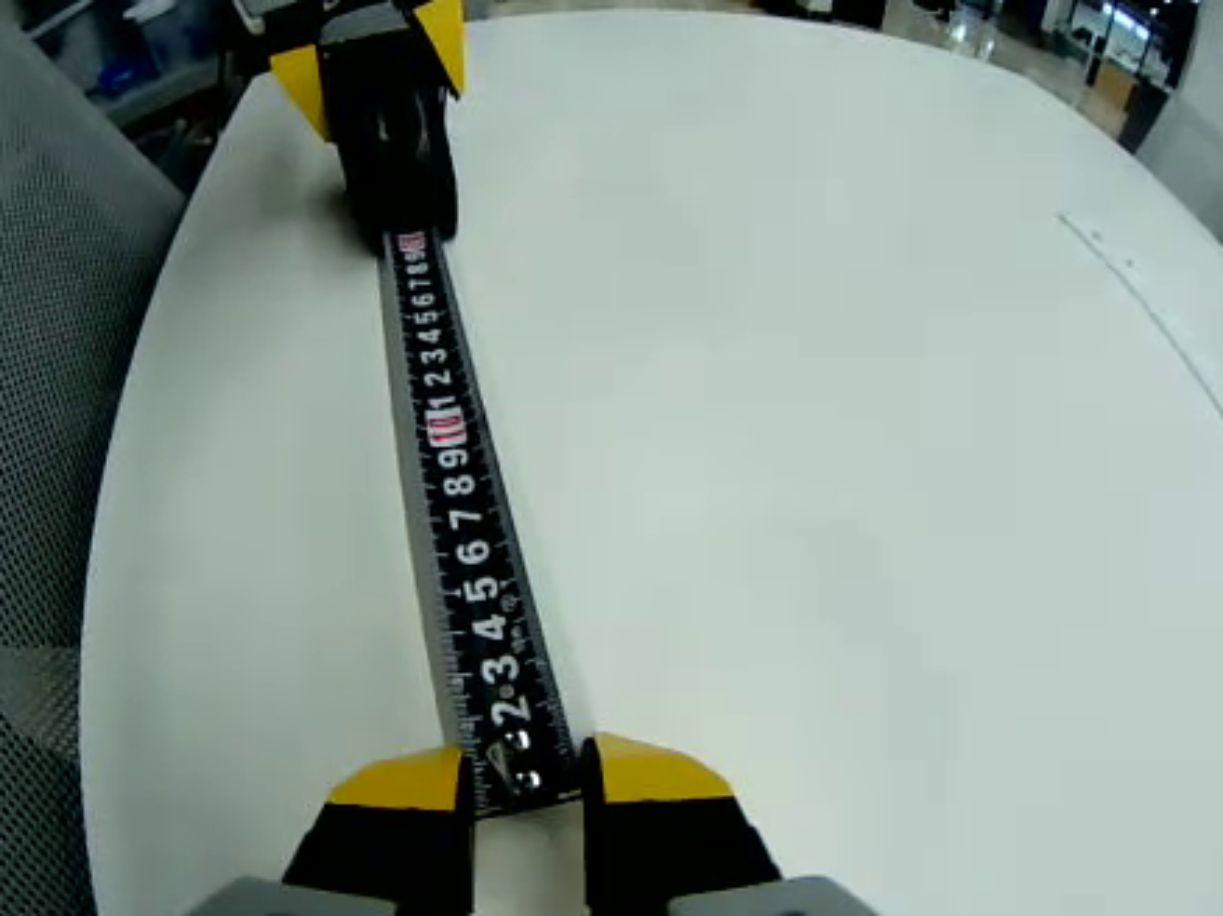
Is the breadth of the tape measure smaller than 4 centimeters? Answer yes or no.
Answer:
yes
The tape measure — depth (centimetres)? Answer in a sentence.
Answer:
The distance from the camera to the tape measure is 12.3 centimeters.
